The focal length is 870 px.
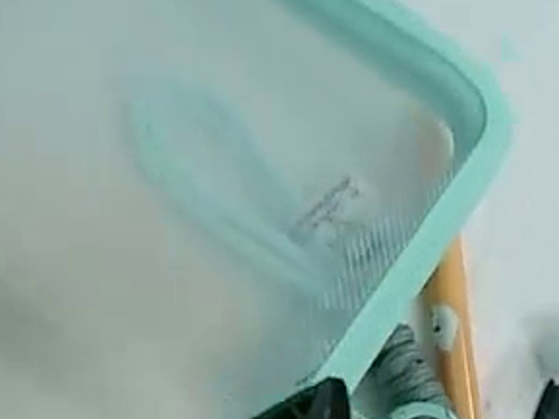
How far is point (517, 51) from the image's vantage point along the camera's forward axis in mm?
313

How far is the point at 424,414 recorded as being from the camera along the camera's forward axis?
0.736ft

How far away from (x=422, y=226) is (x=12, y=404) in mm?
116

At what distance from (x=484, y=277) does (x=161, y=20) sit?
0.415 ft

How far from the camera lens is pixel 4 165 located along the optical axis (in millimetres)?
248

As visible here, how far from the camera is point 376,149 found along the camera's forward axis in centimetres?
27.9

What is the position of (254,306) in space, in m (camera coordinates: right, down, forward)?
(-0.007, 0.027, 0.246)

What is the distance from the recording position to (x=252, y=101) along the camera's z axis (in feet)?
0.909

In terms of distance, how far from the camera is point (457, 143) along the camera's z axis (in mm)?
276

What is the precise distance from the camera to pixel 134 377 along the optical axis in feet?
0.756

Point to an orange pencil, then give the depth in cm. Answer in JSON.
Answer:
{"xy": [453, 356], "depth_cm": 24.3}

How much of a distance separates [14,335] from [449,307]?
118 millimetres

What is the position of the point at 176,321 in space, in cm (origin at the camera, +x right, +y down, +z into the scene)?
(-2.8, 3.0, 24.0)

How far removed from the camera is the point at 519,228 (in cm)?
27.9

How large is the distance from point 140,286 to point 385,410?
0.074 metres
